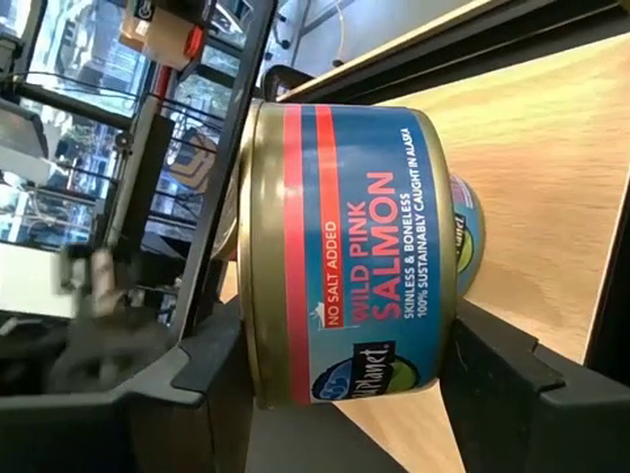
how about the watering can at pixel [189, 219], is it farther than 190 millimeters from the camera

not in view

